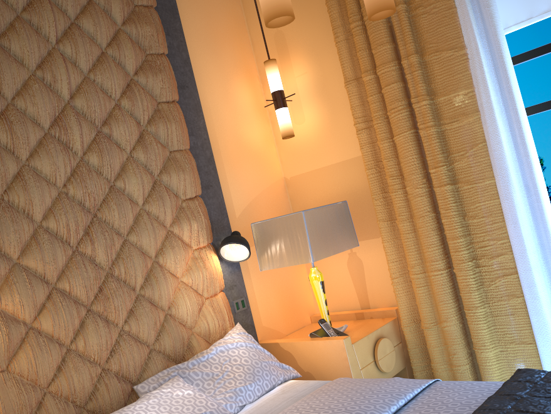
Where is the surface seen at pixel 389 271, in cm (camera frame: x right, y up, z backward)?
(69, -39, -339)

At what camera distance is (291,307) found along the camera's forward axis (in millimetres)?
3848

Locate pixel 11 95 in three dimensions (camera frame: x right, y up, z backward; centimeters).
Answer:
(-123, 52, -257)

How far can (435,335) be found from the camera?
324 cm

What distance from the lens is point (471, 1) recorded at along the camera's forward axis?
298cm

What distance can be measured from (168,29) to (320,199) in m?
1.49

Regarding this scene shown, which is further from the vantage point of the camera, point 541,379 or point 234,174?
point 234,174

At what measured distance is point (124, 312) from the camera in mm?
2761

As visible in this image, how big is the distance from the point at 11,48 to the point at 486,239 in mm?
2605

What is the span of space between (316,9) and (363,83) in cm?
69

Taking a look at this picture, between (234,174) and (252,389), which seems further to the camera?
(234,174)

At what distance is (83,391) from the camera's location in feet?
8.25

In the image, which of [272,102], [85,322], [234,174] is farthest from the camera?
[272,102]

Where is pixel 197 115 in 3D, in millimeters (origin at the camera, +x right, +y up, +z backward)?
(-489, 568, -3461)

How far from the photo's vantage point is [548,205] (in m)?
2.91

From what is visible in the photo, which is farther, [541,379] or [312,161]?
[312,161]

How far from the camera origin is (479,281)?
3.10 metres

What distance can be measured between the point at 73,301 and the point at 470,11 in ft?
8.12

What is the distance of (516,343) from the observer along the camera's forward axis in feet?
9.94

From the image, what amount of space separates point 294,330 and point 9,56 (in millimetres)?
2417

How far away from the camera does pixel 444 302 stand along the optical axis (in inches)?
125

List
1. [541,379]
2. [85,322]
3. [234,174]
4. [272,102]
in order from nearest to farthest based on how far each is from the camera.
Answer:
1. [541,379]
2. [85,322]
3. [234,174]
4. [272,102]

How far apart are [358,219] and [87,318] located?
187 cm
